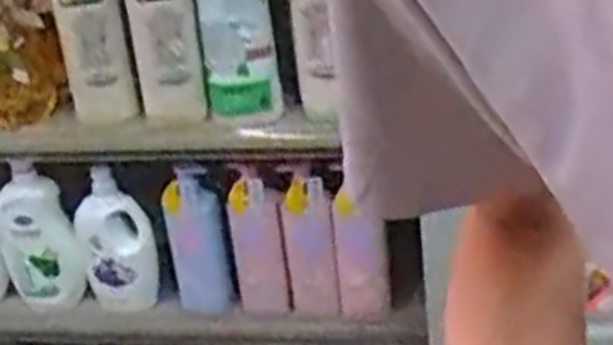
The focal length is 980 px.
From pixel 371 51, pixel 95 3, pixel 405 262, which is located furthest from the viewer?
pixel 405 262

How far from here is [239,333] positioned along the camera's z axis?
1.43m

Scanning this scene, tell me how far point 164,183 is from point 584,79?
3.623 ft

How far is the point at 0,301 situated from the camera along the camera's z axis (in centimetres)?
151.9

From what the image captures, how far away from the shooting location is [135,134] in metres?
1.32

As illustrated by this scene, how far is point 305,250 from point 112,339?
1.107ft

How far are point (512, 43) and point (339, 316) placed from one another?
3.606 feet

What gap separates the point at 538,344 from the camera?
0.51 m

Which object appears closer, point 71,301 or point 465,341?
point 465,341

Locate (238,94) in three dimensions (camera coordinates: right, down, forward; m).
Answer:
(-0.087, -0.099, 1.249)

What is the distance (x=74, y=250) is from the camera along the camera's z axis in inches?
57.47

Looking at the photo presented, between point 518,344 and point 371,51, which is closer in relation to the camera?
point 371,51

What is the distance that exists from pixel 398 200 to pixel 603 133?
0.595ft

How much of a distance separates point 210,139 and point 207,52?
13.9cm

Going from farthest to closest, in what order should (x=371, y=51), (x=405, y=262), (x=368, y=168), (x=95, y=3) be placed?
(x=405, y=262), (x=95, y=3), (x=368, y=168), (x=371, y=51)

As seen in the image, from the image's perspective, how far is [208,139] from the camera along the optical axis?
4.435 ft

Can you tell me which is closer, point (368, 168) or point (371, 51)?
point (371, 51)

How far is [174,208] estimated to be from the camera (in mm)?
1377

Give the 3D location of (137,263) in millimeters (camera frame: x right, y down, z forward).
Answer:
(-245, 132, 1413)

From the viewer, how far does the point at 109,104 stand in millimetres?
1306

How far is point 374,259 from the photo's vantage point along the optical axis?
4.472 ft

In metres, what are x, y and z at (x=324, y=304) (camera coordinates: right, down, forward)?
(0.025, 0.188, 1.401)

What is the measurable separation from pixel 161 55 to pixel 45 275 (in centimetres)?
40.8
